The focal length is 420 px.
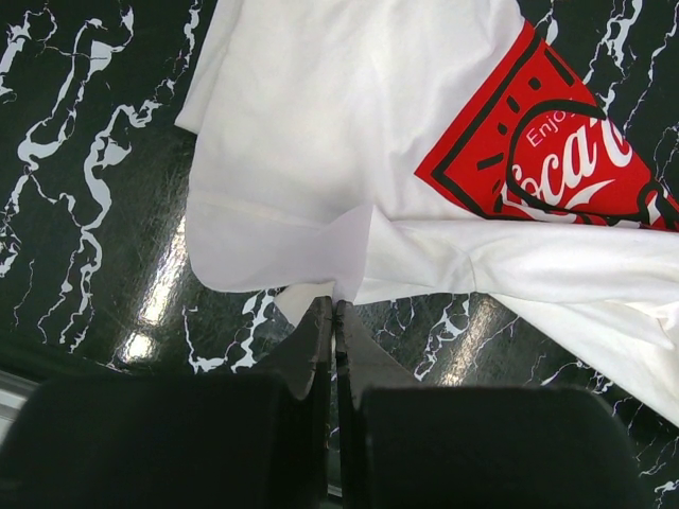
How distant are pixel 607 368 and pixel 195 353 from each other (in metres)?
0.34

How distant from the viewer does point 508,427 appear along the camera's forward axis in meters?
0.03

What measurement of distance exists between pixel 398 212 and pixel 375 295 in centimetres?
6.2

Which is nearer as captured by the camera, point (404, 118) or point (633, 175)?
point (404, 118)

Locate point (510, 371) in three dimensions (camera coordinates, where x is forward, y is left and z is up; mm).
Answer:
(346, -143, -95)

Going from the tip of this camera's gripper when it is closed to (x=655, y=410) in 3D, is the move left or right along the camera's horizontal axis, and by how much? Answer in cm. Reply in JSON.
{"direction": "right", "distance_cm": 2.7}

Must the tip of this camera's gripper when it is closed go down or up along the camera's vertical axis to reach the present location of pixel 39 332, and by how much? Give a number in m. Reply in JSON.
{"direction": "down", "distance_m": 0.033}

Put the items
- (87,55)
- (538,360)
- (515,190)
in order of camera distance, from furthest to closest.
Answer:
(538,360) → (515,190) → (87,55)

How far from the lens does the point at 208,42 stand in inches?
10.67

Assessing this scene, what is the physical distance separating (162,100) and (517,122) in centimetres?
24.7

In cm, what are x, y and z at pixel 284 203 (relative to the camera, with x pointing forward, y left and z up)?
(28.3, 3.8, 3.8)

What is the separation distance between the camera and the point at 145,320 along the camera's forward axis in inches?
11.64

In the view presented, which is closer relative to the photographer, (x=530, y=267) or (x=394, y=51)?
(x=394, y=51)

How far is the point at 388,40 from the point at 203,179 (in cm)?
15.4

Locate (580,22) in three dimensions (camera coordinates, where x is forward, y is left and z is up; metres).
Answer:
(0.311, -0.182, 0.179)

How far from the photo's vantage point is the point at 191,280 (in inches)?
11.65

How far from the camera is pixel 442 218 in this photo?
0.30 m

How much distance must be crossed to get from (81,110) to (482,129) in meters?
0.27

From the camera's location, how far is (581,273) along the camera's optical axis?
313mm

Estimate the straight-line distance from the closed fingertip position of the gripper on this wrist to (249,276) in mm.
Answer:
146

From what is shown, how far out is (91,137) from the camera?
0.27m

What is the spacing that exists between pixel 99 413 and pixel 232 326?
283mm

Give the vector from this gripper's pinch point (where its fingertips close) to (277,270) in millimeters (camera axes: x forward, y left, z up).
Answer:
(128, 41, 11)

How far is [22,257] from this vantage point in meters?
0.28

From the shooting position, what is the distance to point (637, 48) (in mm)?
320

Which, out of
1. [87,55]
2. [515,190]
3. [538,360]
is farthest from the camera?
[538,360]

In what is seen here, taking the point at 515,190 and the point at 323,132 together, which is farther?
the point at 515,190
